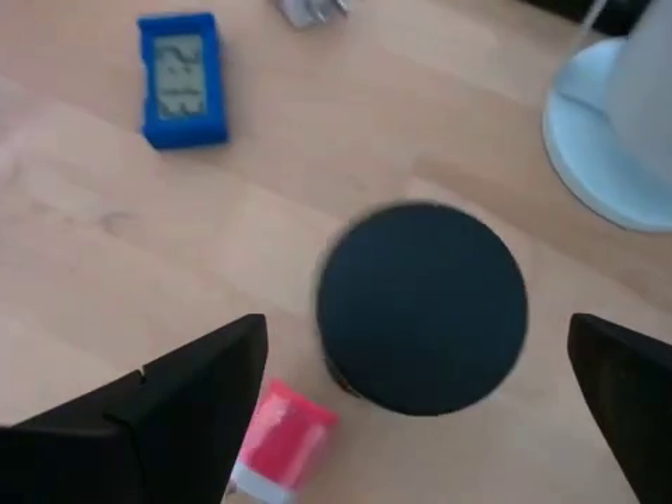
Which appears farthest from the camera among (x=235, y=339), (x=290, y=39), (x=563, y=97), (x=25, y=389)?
(x=290, y=39)

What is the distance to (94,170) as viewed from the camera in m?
0.213

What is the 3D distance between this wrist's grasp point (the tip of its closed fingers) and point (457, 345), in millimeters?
15

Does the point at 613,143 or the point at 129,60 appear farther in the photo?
the point at 129,60

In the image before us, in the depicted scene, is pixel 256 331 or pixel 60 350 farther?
pixel 60 350

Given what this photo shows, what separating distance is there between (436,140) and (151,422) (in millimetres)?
188

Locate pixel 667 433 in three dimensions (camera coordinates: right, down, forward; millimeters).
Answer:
(56, 30, 71)

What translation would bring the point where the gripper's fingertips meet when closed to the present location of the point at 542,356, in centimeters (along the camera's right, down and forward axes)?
(6.9, 2.6, 8.0)

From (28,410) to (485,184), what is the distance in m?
0.213

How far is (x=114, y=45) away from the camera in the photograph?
233 millimetres

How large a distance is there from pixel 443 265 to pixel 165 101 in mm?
163

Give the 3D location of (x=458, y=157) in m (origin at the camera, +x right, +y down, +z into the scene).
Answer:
(0.060, -0.046, 0.215)

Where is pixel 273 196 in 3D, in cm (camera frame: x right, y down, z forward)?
(-2.8, -2.5, 21.0)

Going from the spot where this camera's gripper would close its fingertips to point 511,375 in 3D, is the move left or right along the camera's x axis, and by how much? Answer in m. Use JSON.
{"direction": "right", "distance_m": 0.055}

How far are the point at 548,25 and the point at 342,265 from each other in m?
0.221

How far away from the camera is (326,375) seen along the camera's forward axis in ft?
0.612

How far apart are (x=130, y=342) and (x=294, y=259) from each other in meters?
0.074

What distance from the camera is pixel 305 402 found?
0.527ft

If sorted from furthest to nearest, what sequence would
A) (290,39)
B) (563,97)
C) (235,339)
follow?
(290,39)
(563,97)
(235,339)

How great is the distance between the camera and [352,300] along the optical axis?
3.81 inches

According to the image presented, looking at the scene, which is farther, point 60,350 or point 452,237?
point 60,350

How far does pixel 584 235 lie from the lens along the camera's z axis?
8.01 inches

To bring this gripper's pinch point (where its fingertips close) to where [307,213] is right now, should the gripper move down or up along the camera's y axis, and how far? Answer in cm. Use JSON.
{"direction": "up", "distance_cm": 3.6}

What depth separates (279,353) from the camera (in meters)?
0.189

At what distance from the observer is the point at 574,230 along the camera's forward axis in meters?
0.204

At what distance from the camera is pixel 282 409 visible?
0.159 m
